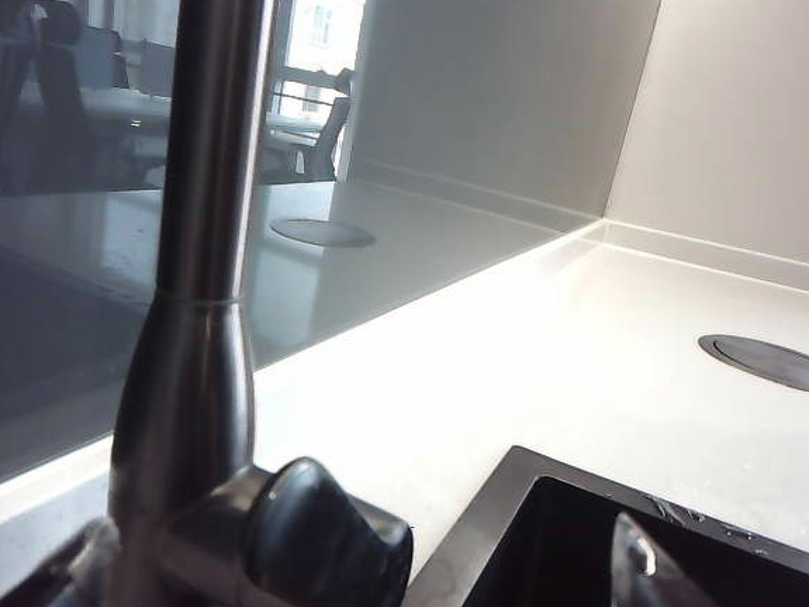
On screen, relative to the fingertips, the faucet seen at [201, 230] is higher.
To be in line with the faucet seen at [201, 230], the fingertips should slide 2.0 inches to the left.
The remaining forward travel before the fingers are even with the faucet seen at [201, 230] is 3.7 inches.
